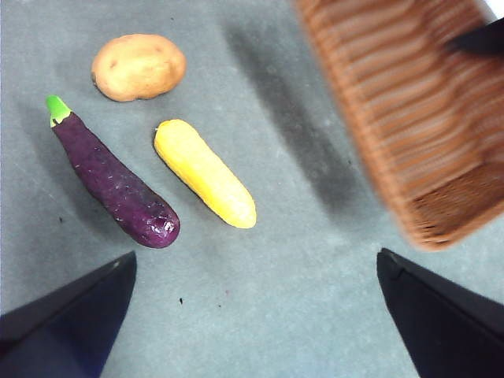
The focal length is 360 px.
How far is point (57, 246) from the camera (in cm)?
29.9
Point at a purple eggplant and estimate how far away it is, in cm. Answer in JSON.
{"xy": [114, 181], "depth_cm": 30.6}
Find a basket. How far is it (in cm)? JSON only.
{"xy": [409, 110], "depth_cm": 38.5}
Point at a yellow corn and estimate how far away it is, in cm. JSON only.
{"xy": [205, 174], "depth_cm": 33.9}
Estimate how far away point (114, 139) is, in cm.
36.0
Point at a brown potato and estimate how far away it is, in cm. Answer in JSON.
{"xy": [139, 66], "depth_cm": 35.0}
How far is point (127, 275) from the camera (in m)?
0.118
